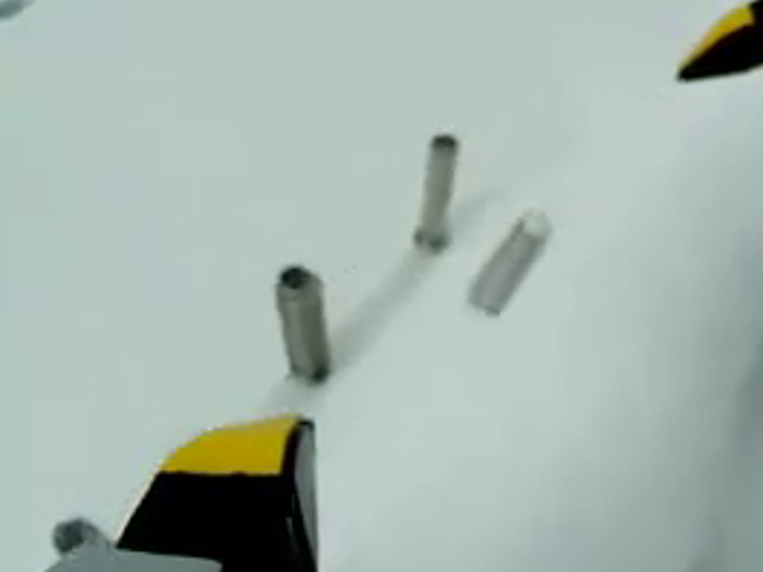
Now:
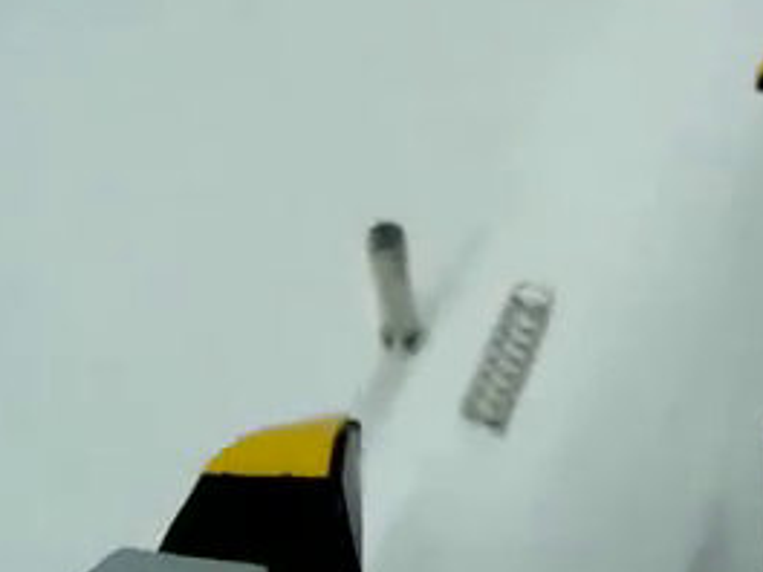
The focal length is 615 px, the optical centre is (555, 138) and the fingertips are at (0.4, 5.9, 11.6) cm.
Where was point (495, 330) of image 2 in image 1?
[500, 248]
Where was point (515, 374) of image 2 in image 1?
[512, 280]
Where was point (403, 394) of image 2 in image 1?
[421, 286]
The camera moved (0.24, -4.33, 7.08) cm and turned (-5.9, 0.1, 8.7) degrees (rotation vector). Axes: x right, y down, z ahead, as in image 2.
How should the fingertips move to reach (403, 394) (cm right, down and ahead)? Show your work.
Same point in image 1: (421, 286)
Lens distortion: too large to triangulate
Depth by eye ≈ 18.7 cm
Right of the camera ≈ -5.0 cm
Down from the camera ≈ 8.5 cm
Offset = (right, down, depth) - fingertips = (-5.0, 8.5, 18.7) - (0.4, 5.9, 11.6) = (-5.4, 2.6, 7.1) cm
Between the fingers? no
